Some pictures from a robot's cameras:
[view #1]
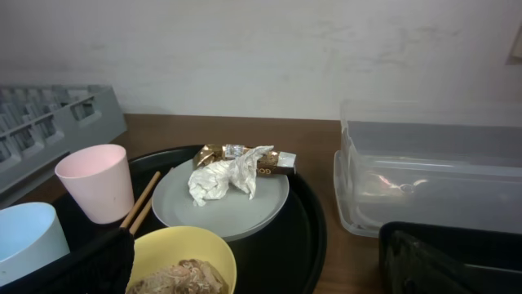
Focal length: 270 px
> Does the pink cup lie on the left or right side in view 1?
Left
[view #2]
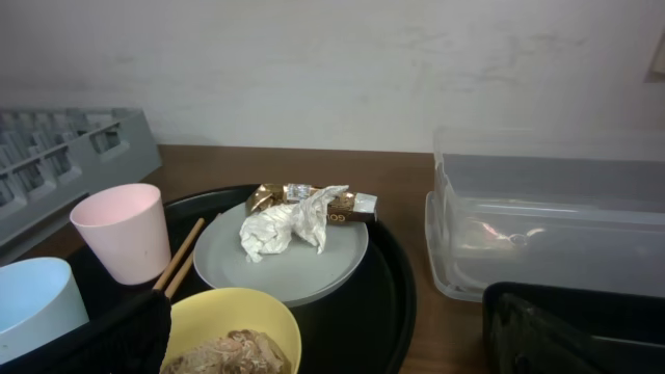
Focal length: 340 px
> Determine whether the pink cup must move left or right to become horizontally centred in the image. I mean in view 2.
Right
